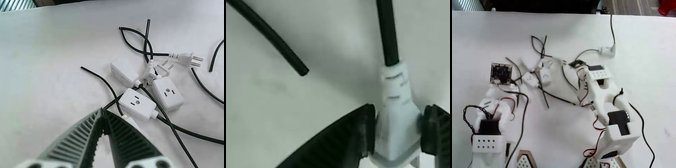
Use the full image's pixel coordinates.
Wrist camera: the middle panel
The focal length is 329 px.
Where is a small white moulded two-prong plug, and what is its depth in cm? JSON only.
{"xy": [393, 92], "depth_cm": 11.2}
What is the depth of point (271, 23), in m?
0.111
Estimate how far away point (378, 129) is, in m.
0.125
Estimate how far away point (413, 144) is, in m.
0.126
